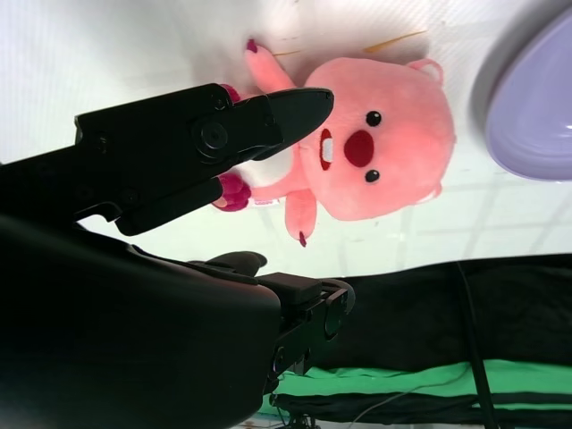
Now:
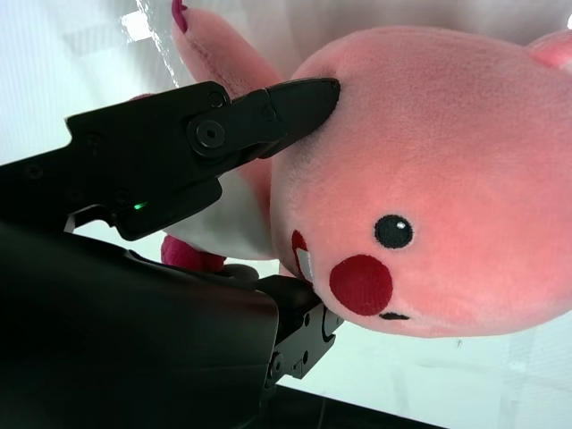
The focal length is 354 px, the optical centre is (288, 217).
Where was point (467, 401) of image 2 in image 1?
[380, 254]
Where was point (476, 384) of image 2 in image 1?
[384, 243]
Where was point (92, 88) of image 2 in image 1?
hidden
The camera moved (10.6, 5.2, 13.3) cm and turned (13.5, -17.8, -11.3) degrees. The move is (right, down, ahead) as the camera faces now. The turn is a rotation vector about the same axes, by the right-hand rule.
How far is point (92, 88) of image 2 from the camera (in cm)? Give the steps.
Match in image 1: hidden, so can't triangulate
Depth by eye ~ 22.5 cm
